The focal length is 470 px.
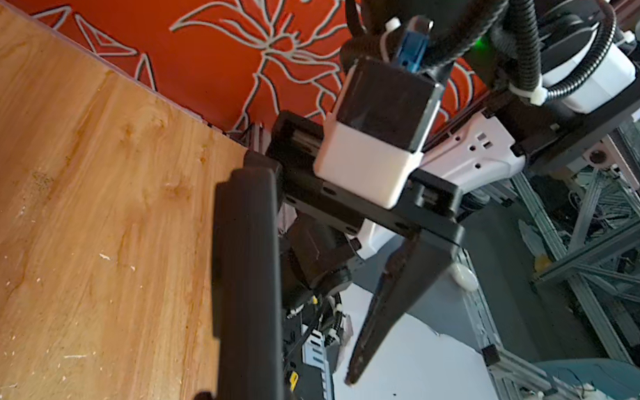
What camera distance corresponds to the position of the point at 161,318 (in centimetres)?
49.6

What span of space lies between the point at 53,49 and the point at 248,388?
26.32 inches

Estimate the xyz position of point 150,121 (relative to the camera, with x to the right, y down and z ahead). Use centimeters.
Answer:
(-24.9, -10.8, 64.9)

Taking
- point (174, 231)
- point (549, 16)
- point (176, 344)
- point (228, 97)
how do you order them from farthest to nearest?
point (228, 97) → point (174, 231) → point (176, 344) → point (549, 16)

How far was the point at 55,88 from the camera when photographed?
1.814 ft

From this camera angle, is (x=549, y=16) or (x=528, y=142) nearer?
(x=549, y=16)

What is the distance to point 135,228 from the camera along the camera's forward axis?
1.744ft

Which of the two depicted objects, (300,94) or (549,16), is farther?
(300,94)

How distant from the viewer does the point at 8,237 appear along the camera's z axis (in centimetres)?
41.5

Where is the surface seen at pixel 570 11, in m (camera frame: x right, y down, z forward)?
(0.157, -0.116, 0.330)

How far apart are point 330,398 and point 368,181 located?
48.6 cm

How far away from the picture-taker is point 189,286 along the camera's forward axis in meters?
0.546

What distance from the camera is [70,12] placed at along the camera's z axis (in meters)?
0.659

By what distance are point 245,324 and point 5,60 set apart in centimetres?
61.6

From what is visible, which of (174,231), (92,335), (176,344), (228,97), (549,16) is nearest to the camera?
(549,16)

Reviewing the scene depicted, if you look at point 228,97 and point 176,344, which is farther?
point 228,97

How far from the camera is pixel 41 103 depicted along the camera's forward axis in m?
0.525

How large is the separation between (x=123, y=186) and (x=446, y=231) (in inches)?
16.14

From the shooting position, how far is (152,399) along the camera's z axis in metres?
0.446

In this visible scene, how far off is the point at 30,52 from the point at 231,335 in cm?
64.1

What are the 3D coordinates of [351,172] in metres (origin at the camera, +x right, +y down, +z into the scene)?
(0.011, -0.011, 0.187)

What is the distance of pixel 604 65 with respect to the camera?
418mm

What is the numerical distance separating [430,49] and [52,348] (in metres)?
0.393
